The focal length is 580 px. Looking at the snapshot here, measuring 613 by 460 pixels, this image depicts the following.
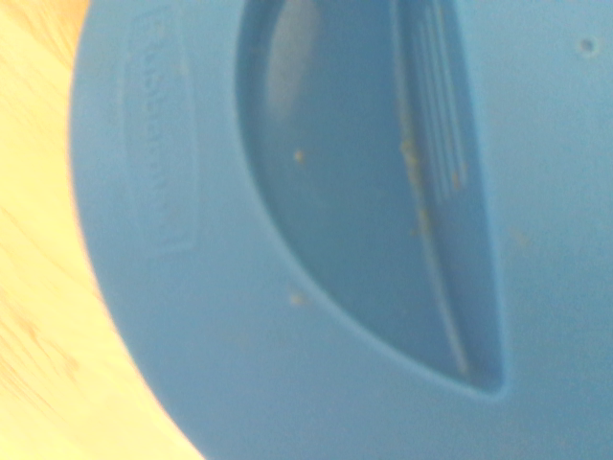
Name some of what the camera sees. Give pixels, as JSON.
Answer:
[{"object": "blue lid", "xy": [335, 230]}]

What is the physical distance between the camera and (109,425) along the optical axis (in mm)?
425

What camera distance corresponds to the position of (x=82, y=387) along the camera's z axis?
1.387 ft

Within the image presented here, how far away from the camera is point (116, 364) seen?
420mm

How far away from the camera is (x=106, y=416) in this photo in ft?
1.39
